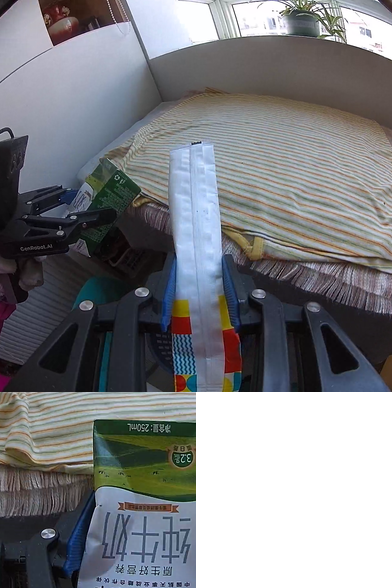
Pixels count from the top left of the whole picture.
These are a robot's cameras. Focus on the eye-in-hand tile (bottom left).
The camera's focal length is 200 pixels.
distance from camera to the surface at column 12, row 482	16.9 centimeters.
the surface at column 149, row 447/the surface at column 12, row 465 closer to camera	The surface at column 149, row 447.
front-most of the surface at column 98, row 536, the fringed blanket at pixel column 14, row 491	The surface at column 98, row 536.
